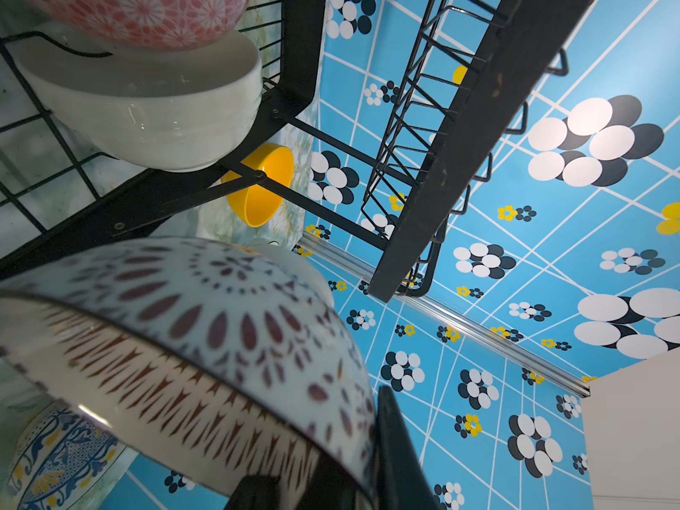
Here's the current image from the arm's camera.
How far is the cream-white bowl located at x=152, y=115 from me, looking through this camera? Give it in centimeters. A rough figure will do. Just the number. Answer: 14
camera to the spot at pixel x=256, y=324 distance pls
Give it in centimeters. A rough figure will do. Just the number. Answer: 6
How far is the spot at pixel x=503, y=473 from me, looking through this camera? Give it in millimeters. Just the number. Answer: 656
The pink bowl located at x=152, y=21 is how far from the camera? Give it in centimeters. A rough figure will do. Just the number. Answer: 12
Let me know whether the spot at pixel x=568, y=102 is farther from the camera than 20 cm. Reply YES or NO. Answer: YES
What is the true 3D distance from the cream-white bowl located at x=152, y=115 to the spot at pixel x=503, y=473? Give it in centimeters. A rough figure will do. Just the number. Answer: 88
